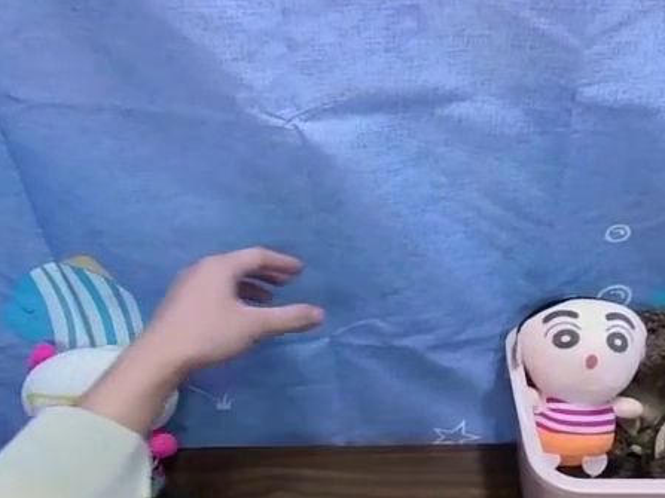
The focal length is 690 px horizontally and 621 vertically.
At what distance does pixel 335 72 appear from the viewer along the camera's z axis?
0.512 metres

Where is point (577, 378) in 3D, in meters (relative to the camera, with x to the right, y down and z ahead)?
(0.213, 0.124, 0.571)

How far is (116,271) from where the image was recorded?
2.097 ft

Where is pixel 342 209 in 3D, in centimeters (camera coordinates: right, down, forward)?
(0.9, -3.4, 56.6)

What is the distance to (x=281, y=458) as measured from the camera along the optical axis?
747 mm

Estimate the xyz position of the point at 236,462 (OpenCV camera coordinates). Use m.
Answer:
(-0.104, 0.257, 0.740)

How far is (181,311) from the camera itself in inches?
18.40

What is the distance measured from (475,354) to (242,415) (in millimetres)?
253

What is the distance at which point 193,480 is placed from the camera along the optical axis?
719 mm

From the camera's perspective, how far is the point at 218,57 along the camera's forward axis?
1.617 ft

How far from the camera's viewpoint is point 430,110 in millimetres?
535

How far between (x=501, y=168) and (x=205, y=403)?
393 mm

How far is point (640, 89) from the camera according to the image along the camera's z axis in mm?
495

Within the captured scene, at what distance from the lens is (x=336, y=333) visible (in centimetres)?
65.9
